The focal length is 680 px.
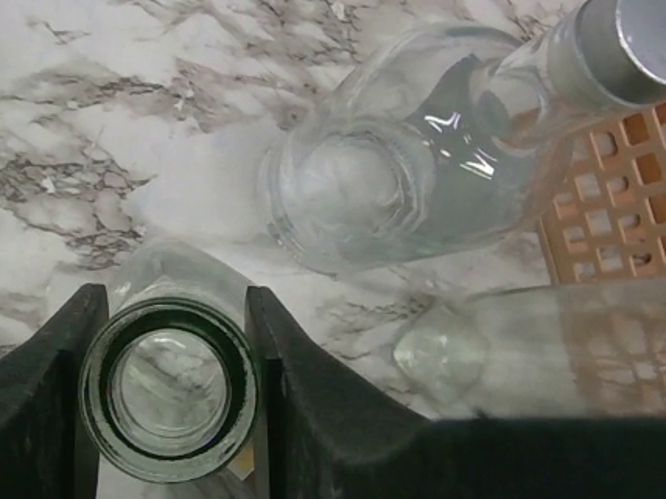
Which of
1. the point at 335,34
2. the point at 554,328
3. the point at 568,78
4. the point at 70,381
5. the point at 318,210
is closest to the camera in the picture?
the point at 70,381

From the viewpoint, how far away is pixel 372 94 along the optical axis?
0.263 meters

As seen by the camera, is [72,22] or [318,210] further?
[72,22]

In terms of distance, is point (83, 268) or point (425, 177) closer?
point (425, 177)

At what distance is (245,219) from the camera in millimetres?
379

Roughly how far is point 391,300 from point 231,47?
175 mm

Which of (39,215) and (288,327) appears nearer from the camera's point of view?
(288,327)

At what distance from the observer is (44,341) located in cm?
10.3

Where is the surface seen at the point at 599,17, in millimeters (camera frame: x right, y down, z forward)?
(67, -59, 184)

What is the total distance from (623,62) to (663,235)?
208 millimetres

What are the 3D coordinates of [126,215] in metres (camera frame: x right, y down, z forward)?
(-0.113, -0.018, 0.356)

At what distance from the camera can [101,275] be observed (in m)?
0.347

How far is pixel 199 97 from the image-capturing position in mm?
378

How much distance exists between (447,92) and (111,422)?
0.176 metres

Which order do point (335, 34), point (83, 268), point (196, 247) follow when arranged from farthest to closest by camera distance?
point (335, 34), point (196, 247), point (83, 268)

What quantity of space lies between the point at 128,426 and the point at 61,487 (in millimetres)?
25

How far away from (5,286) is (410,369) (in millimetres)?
230

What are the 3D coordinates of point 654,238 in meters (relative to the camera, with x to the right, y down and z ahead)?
(0.157, -0.006, 0.371)

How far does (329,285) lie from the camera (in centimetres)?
39.3

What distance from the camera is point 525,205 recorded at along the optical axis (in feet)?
0.924

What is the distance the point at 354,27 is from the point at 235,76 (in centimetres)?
8.4

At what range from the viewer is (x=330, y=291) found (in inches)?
15.45

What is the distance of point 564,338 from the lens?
281 mm
